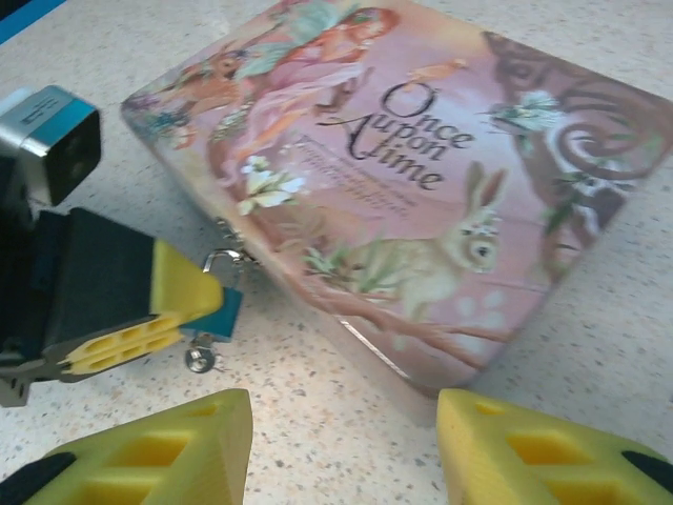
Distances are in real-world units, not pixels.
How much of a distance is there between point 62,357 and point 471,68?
8.98 inches

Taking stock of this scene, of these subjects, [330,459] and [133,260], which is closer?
[133,260]

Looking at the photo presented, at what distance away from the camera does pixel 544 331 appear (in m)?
0.225

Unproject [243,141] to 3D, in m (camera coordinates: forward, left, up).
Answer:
(0.212, 0.049, 0.059)

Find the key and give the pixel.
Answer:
(199, 360)

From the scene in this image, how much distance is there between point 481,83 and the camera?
0.680ft

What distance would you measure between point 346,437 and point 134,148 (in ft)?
0.968

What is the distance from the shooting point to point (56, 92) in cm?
19.1

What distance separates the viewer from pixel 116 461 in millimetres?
66

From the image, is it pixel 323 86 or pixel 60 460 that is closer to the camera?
pixel 60 460

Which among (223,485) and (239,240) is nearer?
(223,485)

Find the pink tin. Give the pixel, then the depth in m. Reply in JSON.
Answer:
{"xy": [421, 179], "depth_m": 0.183}

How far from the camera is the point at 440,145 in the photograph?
7.52 inches

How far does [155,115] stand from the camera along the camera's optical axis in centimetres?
23.3

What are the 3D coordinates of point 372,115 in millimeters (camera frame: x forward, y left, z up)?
(208, -18, 72)

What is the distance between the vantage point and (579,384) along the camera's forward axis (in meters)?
0.209

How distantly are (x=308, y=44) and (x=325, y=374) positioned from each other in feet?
0.637

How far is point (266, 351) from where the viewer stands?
0.242m

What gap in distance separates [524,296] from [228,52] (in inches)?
8.78

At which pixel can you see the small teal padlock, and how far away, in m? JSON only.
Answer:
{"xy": [228, 307], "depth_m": 0.200}
